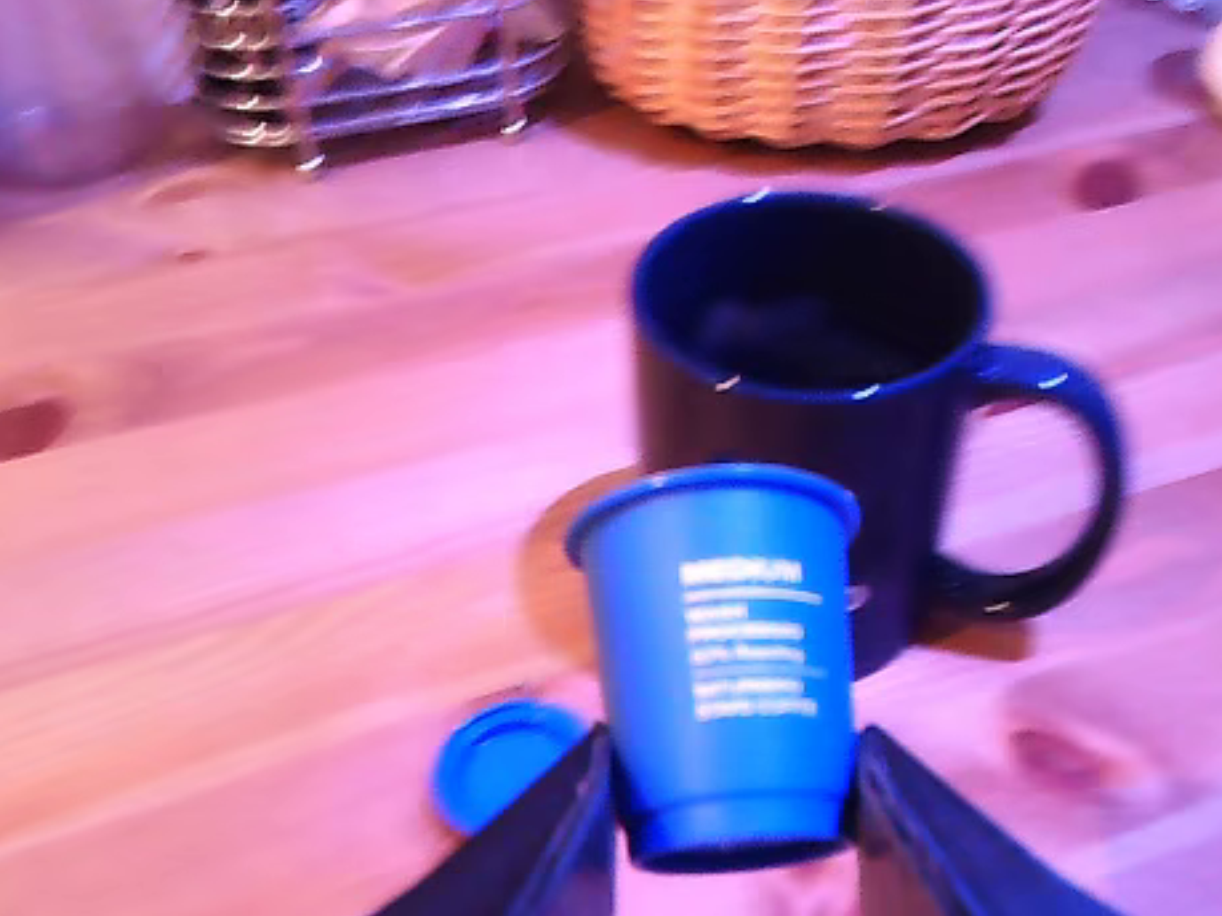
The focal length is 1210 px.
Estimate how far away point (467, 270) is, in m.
0.440
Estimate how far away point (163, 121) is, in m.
0.521
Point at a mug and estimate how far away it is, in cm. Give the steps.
Position in the image: (813, 323)
Opposite edges: (670, 226), (1057, 604)
Size in the image = √((1057 - 670)² + (604 - 226)²) = 541 px
Real size ≈ 13.1 cm
Depth = focal length × real size / size in the image = 1210 × 13.1 / 541 = 29.3 cm
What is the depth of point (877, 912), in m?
0.113
